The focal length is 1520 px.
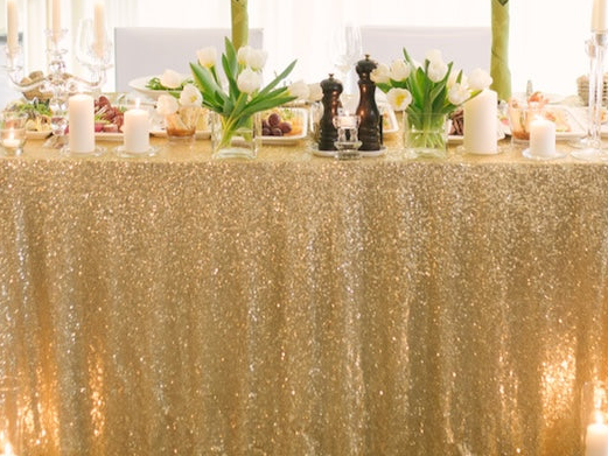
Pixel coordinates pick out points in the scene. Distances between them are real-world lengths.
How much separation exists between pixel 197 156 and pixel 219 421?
518 mm

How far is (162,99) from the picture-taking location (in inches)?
121

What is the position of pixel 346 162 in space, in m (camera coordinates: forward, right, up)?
(2.80, 0.08, 0.12)

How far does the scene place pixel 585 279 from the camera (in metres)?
2.82

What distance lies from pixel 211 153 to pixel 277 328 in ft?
1.16

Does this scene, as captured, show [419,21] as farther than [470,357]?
Yes

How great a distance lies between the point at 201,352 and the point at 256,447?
0.22 metres

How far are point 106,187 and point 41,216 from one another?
0.43 ft

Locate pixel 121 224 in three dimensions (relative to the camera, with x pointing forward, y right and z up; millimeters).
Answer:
(2812, -335, 6)

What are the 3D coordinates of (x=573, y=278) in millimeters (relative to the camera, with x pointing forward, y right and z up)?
(2821, 504, -94)

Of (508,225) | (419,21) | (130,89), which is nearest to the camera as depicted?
(508,225)

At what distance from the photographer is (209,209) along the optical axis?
281 cm

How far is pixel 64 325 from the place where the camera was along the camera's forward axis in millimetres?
2865

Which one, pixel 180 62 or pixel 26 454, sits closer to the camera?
pixel 26 454

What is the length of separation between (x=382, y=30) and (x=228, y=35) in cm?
43

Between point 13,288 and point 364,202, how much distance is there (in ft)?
2.19

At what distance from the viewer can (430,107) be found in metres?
2.87

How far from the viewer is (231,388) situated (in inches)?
115

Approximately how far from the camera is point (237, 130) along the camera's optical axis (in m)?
2.84

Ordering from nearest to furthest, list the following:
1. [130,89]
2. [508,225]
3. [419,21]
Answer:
[508,225] < [130,89] < [419,21]

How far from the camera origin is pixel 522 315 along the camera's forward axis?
9.37 ft

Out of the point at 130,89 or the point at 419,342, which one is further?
the point at 130,89

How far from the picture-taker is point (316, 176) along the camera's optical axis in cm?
278
